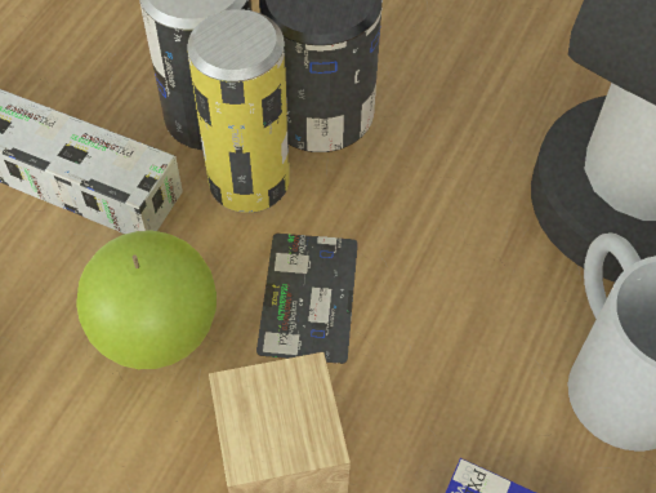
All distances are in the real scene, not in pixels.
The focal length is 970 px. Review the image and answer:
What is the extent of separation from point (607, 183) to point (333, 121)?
0.171 meters

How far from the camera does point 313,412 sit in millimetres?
491

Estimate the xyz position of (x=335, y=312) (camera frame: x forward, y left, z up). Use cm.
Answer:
(58.9, -0.4, -4.0)

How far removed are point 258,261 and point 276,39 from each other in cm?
14.7

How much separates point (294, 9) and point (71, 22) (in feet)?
0.745

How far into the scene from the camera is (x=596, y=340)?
50.8 centimetres

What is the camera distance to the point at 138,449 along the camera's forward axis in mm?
542

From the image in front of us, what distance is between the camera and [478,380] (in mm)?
568

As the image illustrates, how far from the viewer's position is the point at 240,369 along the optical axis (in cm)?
50.3

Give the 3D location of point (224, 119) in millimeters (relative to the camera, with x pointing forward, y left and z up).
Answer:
(544, 58, 71)

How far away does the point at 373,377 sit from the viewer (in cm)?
56.8

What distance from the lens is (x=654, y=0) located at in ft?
1.536

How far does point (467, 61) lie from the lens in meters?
0.698

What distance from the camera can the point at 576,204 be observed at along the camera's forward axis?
0.591 metres

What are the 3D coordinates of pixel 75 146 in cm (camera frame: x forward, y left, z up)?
(60.5, 15.9, 6.3)
